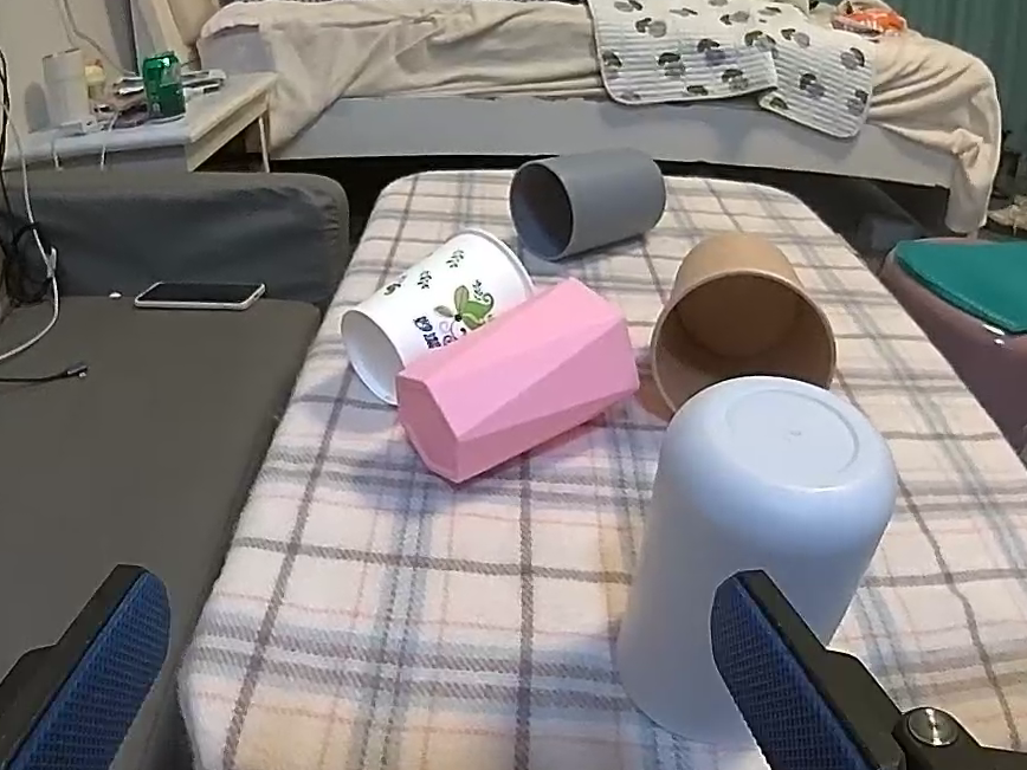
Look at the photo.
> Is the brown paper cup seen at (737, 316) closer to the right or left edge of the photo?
right
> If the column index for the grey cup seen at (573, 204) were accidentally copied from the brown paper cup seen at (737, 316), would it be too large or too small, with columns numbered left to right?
too large
